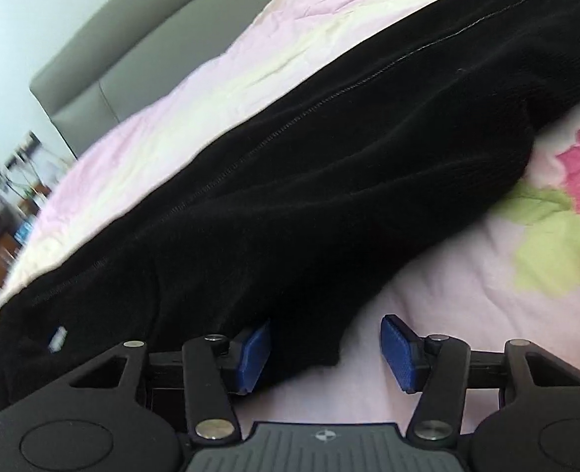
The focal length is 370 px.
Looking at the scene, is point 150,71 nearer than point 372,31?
No

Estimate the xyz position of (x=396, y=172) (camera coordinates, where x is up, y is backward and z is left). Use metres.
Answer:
(0.031, -0.170, -0.051)

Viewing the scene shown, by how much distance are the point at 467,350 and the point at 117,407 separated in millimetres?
88

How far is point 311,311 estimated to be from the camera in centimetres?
16.0

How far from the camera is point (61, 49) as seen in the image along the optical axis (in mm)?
1210

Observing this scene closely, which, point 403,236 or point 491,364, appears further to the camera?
point 403,236

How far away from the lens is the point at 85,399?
6.5 cm

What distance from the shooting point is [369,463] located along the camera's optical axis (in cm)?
5.2

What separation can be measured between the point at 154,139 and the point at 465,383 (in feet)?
2.478

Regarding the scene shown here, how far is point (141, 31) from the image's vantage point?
1094 mm

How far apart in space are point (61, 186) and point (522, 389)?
1133 millimetres

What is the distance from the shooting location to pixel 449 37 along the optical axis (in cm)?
26.3

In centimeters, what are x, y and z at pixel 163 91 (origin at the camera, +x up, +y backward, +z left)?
(48.6, -113.7, 44.0)

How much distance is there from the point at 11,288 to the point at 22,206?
1.292 m

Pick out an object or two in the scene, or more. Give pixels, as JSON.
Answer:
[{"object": "pink bedspread", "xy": [522, 324]}]

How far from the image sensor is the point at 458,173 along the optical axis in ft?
0.504

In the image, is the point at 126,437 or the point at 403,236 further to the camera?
the point at 403,236

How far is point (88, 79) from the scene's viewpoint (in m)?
1.189
